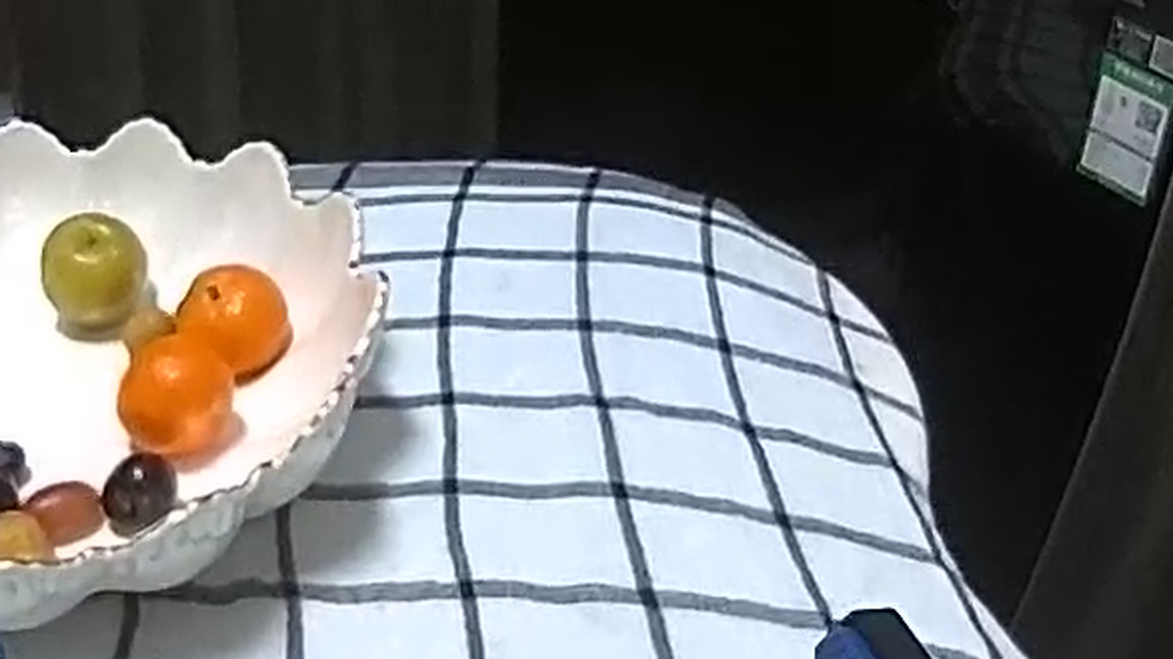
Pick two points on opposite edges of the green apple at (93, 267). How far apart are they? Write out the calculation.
Physical span ~ 5.4 cm
Opposite edges: (86, 212), (102, 339)
Apparent span = sqrt((102 - 86)**2 + (339 - 212)**2) = 128 px
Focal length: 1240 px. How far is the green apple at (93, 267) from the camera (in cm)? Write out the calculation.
Depth = focal length * physical span / apparent span = 1240 * 5.4 / 128 = 52.3 cm
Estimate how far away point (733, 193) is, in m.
0.82
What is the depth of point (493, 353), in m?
0.52
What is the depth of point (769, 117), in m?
0.77
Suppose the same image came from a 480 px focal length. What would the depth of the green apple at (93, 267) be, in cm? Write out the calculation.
Depth = focal length * physical span / apparent span = 480 * 5.4 / 128 = 20.2 cm
